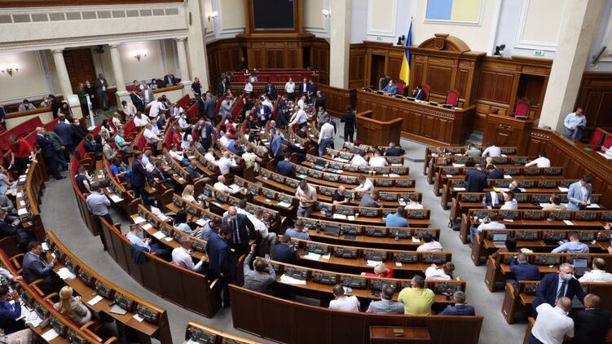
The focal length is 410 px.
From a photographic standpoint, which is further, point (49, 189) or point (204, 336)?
point (49, 189)

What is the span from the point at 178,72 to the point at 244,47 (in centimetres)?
368

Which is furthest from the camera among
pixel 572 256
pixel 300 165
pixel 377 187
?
pixel 300 165

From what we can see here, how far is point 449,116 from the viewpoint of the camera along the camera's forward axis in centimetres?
1395

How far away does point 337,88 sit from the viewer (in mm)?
17906

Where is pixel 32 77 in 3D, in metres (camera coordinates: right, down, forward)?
(-10.86, -3.77, 16.20)

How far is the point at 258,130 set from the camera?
46.5 ft

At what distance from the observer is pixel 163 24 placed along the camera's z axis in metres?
17.4

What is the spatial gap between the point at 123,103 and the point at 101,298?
1035 centimetres

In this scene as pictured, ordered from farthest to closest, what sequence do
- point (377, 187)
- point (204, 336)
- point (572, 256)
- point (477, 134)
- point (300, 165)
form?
point (477, 134) > point (300, 165) > point (377, 187) > point (572, 256) > point (204, 336)

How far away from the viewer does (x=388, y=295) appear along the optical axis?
534 centimetres

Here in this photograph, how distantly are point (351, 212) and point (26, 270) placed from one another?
563cm

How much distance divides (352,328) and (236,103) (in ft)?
40.5

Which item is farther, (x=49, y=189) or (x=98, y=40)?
(x=98, y=40)

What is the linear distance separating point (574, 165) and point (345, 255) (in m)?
7.54

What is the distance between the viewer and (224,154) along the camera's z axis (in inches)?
411

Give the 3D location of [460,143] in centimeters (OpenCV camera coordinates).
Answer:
(540, -99, 1432)

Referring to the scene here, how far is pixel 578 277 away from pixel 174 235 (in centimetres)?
684

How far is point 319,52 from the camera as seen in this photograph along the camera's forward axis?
2123 cm

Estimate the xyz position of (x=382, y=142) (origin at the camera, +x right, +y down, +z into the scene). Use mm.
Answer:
(2575, -1000, 13727)

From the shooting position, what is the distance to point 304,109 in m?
15.8

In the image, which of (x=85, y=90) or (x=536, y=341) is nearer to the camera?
(x=536, y=341)

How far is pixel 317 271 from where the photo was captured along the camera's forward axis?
627 cm
